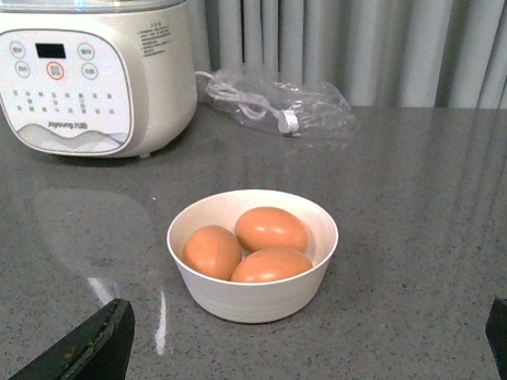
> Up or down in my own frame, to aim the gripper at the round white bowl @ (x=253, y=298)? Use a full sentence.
To aim directly at the round white bowl @ (x=253, y=298), the end effector must shift, in its own frame, down.
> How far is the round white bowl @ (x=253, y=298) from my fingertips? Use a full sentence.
Measured at the fingertips, my distance to the round white bowl @ (x=253, y=298) is 170 millimeters.
